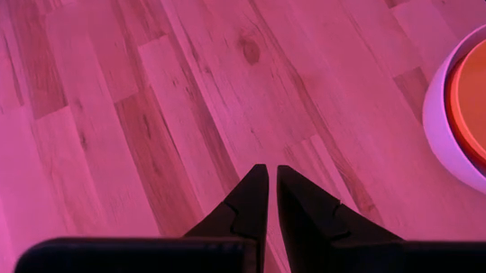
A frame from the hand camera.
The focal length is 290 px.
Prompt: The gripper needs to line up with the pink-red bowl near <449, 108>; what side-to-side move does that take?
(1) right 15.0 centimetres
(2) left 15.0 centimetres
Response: (1)

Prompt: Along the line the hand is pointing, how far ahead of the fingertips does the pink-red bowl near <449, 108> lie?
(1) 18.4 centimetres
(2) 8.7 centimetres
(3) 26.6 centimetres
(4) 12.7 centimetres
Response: (4)

